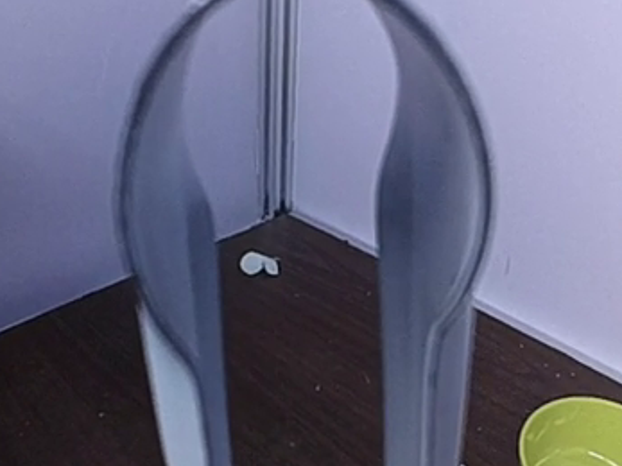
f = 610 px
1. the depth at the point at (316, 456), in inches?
15.3in.
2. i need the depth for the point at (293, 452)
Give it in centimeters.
About 38.9cm.
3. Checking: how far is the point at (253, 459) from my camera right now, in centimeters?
Approximately 38.2cm.
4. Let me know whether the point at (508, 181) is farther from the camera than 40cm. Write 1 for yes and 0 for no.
1
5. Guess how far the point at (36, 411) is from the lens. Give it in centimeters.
It's roughly 40.7cm from the lens.
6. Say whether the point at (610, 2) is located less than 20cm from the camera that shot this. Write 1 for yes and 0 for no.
0
